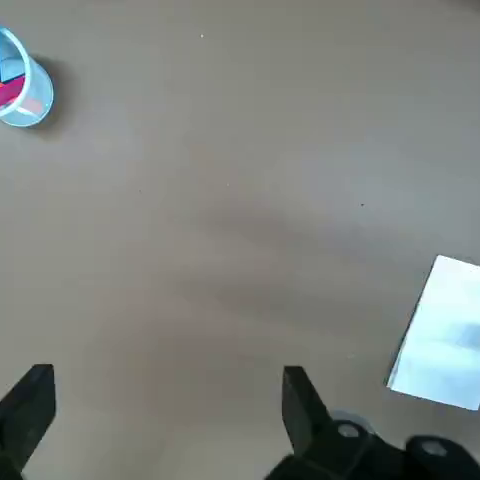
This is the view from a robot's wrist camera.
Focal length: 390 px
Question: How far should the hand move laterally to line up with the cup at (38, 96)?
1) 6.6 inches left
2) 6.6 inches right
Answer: 1

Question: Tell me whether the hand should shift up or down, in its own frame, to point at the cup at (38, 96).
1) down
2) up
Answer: 2

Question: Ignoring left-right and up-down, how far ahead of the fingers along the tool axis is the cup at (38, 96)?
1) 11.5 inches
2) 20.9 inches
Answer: 1

